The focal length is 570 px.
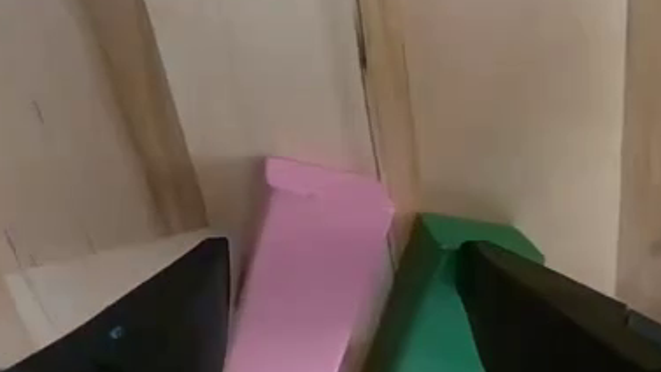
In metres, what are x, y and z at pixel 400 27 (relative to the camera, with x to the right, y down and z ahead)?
(0.013, -0.029, 0.104)

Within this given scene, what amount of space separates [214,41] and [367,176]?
0.129 feet

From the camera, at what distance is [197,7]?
97 millimetres

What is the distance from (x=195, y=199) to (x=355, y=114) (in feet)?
0.117

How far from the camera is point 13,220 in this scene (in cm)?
10.9

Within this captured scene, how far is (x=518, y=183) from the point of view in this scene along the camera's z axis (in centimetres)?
12.2

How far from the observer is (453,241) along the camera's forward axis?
0.112 meters

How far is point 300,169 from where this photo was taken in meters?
0.108

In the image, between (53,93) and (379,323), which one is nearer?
(53,93)

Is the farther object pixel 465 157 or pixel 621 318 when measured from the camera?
pixel 465 157

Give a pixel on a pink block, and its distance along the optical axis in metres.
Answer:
(300, 307), 0.108 metres

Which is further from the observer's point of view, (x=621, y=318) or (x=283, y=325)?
(x=283, y=325)

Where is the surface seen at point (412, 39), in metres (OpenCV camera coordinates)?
(0.015, -0.027, 0.105)

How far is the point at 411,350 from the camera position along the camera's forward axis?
0.387ft

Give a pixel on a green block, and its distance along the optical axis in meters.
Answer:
(428, 339), 0.117 meters

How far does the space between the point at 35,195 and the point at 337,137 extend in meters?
0.059

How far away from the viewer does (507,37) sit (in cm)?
10.8

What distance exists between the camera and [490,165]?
119mm

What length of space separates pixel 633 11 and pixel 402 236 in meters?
0.063
